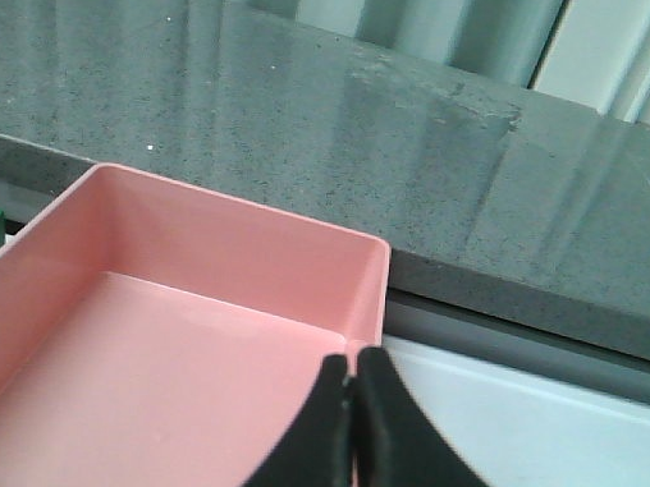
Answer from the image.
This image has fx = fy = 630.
Prompt: How far does the camera sit from the surface at <103, 50>?
Response: 28.4 in.

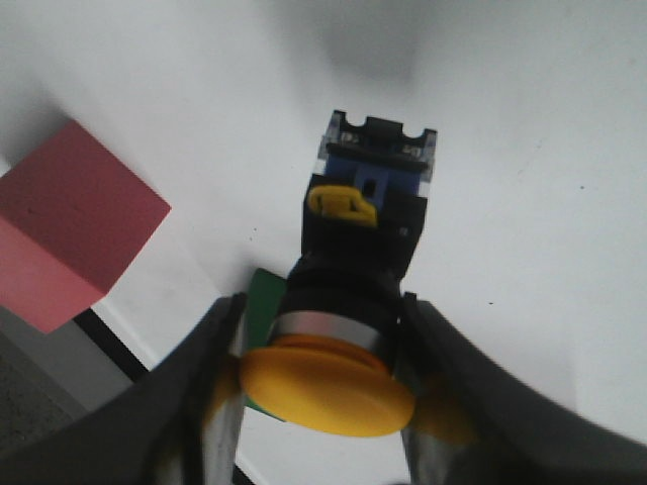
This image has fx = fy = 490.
Prompt: How far does the camera sit from the yellow cap seen at <329, 384>?
Response: 3.6 in.

